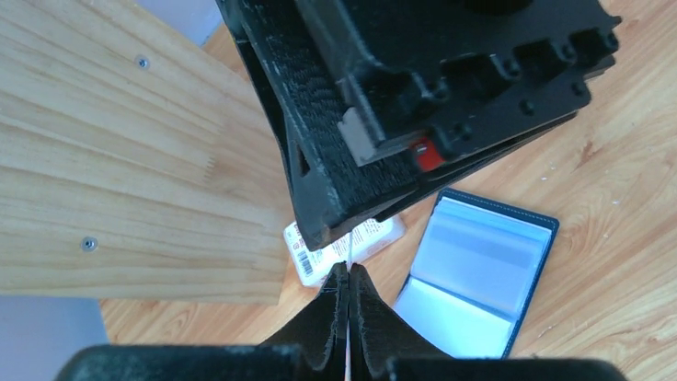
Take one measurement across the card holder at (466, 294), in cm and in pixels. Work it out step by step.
Real span ≈ 9.8 cm
Edges: (416, 253), (530, 298)
Span in pixels = √((530 - 416)² + (298 - 253)²) = 123 px
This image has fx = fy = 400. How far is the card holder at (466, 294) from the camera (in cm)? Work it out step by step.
Distance = focal length · real span / span in pixels = 400 · 9.8 / 123 = 31.9 cm
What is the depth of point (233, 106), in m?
0.343
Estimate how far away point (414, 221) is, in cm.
37.4
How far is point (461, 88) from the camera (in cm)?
7.9
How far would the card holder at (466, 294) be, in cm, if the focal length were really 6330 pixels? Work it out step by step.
Distance = focal length · real span / span in pixels = 6330 · 9.8 / 123 = 504.3 cm
